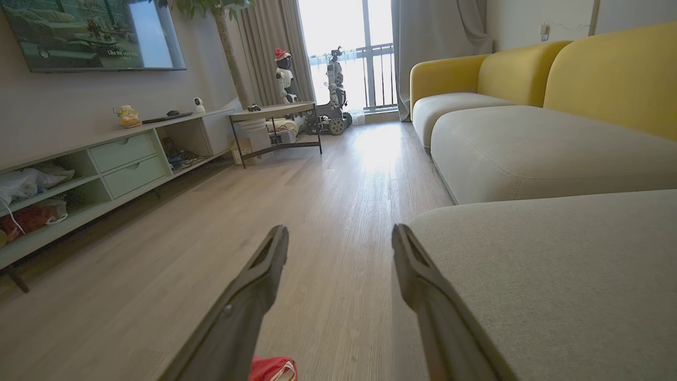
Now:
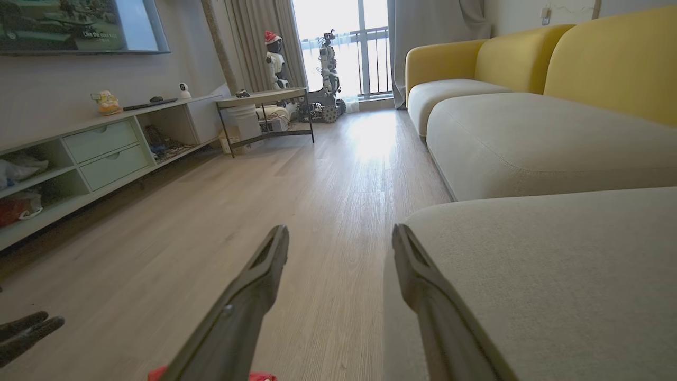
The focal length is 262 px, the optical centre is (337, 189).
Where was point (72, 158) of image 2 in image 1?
[96, 168]
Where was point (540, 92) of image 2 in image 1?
[540, 105]
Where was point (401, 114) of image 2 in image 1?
[406, 126]
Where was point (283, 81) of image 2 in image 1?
[292, 96]
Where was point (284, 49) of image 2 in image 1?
[293, 65]
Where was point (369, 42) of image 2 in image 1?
[374, 58]
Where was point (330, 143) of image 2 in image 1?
[338, 154]
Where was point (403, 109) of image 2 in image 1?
[407, 121]
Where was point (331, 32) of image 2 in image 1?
[338, 48]
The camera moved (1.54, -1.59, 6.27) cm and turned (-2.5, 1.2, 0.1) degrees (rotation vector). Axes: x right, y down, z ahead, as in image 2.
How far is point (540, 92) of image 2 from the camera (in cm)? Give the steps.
Match in image 1: (540, 105)
Lens distortion: small
Corrected for the turn = (540, 105) rotated by (2.5, -1.2, -0.1) degrees = (534, 93)
Disparity in x = 534 - 540 = -6 px, too small to triangulate
Depth ≈ 140.3 cm
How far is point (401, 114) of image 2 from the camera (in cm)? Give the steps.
Match in image 1: (406, 126)
Lens distortion: small
Corrected for the turn = (406, 126) rotated by (2.5, -1.2, -0.1) degrees = (401, 114)
Disparity in x = 401 - 401 = 0 px, too small to triangulate
Depth ≈ 303.2 cm
